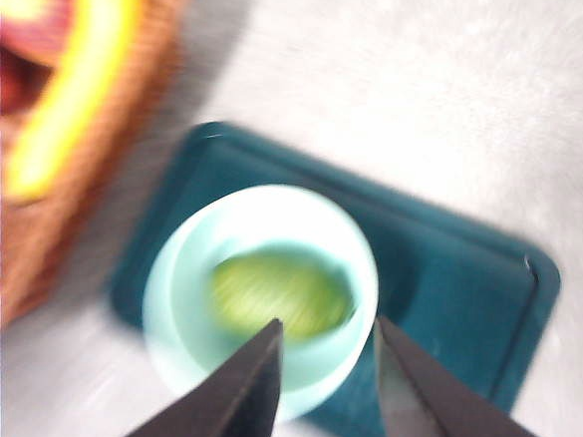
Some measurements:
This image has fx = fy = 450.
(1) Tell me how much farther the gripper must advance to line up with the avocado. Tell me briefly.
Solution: Looks like 10.5 cm.
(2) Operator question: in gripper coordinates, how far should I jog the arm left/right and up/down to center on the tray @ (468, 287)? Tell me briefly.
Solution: Shift 8.6 cm right and 6.3 cm down.
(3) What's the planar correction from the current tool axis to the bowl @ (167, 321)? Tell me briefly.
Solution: Move the gripper 8.8 cm left and 6.6 cm down.
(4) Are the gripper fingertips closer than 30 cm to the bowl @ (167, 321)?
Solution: yes
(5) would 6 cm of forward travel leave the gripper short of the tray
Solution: yes
